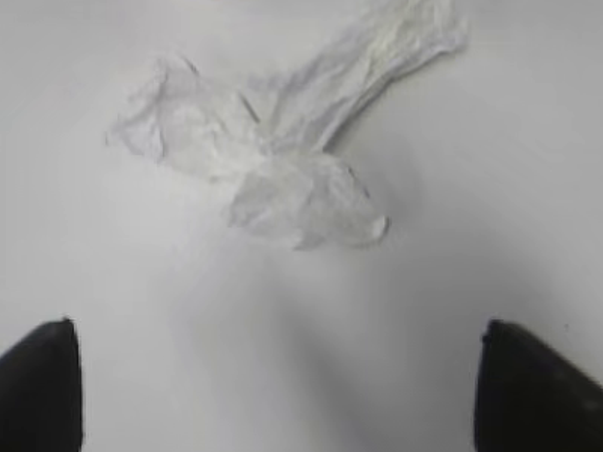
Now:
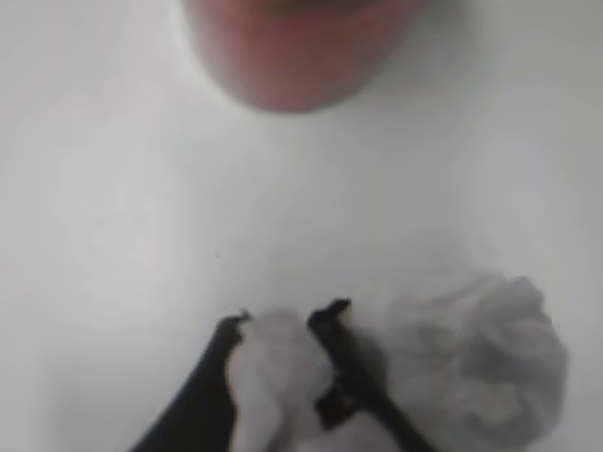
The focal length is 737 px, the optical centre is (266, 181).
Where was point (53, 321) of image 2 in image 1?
[156, 154]
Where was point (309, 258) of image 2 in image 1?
[288, 54]
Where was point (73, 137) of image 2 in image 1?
[120, 44]
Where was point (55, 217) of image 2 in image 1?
[130, 94]
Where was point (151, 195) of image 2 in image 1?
[180, 57]
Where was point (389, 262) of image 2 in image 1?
[336, 36]
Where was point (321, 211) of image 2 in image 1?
[284, 24]
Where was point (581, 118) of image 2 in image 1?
out of view
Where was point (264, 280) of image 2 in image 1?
[267, 77]
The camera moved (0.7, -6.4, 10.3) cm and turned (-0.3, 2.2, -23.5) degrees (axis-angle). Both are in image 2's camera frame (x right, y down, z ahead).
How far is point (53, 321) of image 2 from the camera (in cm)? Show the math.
In image 1: (156, 154)
Lens distortion: small
Without the rotation = (156, 154) rotated by (0.3, -2.2, 23.5) degrees = (148, 102)
Parallax in y = 102 - 321 = -219 px
Pixels from centre = 102 - 181 = -79 px
Depth = (focal length * move down - pixels from centre * move ahead) / parallax = (737 * (-6.4) - (-79) * 10.3) / (-219) = (-4716.8 - (-813.7)) / (-219) = -3903.1 / (-219) = 17.8 cm
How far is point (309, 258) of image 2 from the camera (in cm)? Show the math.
In image 1: (288, 54)
Lens distortion: small
Without the rotation = (288, 54) rotated by (0.3, -2.2, 23.5) degrees = (310, 64)
Parallax in y = 64 - 258 = -194 px
Pixels from centre = 64 - 181 = -117 px
Depth = (focal length * move down - pixels from centre * move ahead) / parallax = (737 * (-6.4) - (-117) * 10.3) / (-194) = (-4716.8 - (-1205.1)) / (-194) = -3511.7 / (-194) = 18.1 cm
